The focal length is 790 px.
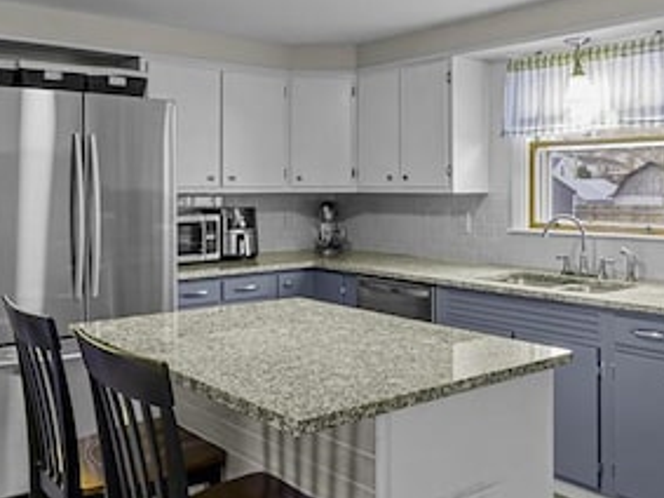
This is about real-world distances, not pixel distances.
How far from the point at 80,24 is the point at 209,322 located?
2361 millimetres

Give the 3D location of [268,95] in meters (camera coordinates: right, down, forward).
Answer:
(-0.40, -0.98, 5.00)

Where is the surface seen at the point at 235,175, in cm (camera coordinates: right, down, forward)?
(-59, -46, 488)

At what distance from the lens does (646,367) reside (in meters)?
3.13

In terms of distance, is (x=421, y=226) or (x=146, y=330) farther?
(x=421, y=226)

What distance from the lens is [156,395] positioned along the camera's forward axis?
1468mm

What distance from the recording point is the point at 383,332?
92.3 inches

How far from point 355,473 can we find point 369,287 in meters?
2.64

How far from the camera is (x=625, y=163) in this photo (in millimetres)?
3985

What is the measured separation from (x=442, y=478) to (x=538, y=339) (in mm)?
1835

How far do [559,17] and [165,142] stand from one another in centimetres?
203

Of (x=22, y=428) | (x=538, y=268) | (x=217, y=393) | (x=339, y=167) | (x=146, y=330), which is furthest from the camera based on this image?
(x=339, y=167)

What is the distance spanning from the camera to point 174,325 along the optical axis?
2.51m

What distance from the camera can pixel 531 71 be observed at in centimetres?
425

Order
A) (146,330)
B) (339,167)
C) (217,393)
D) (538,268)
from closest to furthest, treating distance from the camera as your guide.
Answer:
(217,393)
(146,330)
(538,268)
(339,167)

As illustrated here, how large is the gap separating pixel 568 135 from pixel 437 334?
221 centimetres

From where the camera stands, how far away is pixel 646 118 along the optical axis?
147 inches

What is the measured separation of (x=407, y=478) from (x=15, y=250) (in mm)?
2383

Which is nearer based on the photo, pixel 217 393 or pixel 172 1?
pixel 217 393

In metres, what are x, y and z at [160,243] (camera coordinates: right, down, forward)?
(-0.83, -0.03, 3.91)

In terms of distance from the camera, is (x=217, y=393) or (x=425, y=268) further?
(x=425, y=268)

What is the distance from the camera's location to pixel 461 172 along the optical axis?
4.46m

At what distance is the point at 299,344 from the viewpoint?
7.18 ft
